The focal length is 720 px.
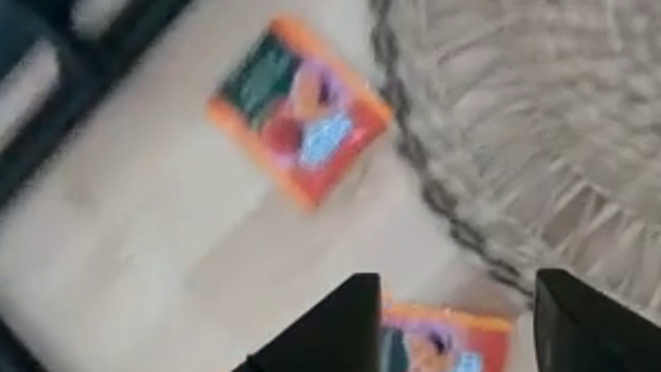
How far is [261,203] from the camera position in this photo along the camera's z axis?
373 millimetres

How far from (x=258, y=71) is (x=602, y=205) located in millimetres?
183

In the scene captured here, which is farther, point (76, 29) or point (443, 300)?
point (76, 29)

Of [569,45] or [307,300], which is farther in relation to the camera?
[307,300]

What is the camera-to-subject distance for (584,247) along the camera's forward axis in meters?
0.33

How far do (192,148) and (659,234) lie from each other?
9.33 inches

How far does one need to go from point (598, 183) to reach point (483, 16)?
0.10 meters

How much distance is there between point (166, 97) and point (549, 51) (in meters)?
0.20

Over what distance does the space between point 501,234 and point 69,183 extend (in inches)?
9.20

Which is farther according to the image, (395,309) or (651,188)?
(395,309)

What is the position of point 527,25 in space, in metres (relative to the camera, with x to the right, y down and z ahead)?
(0.094, -0.077, 0.333)

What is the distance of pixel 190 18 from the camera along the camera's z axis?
0.38m

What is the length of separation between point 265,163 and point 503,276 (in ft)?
0.43

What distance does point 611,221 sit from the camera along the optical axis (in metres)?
0.32

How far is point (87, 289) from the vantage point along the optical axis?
40.0 centimetres

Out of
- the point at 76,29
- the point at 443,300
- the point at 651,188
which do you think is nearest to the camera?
the point at 651,188

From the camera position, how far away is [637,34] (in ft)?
1.05

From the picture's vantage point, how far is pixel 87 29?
0.38 m

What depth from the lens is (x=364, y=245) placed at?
0.36 metres

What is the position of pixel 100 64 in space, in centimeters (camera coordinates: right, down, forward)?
(-11.7, -6.2, 37.7)

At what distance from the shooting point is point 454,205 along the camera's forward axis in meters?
0.34

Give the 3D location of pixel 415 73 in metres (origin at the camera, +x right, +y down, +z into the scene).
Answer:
(0.042, -0.055, 0.347)

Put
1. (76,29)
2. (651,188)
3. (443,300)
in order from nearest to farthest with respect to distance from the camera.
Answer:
(651,188) < (443,300) < (76,29)
